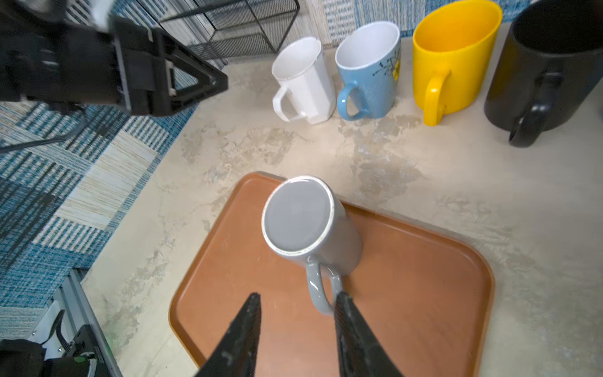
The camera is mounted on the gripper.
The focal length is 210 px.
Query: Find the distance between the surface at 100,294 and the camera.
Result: 18.5 in.
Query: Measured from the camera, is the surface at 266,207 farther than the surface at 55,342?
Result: No.
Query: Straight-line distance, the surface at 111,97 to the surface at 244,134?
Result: 12.6 in.
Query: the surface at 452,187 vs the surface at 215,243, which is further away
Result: The surface at 215,243.
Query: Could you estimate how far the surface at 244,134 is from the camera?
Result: 19.4 in.
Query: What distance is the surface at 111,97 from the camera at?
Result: 7.0 in.
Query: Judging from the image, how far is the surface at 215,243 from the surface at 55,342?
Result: 16.6 in.
